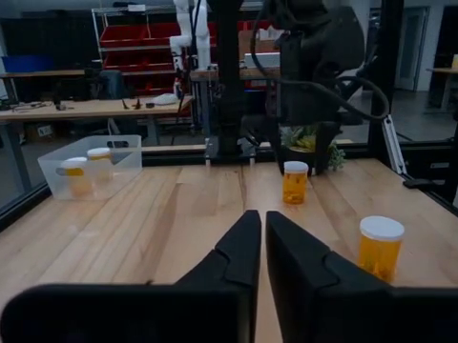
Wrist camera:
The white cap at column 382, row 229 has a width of two inches.
